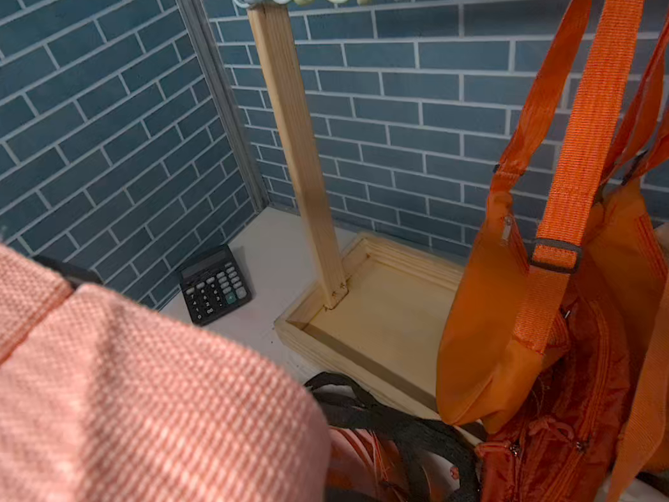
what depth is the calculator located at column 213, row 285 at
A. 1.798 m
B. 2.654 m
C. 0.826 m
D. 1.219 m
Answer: C.
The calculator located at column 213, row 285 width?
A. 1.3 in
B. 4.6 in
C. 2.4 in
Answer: B.
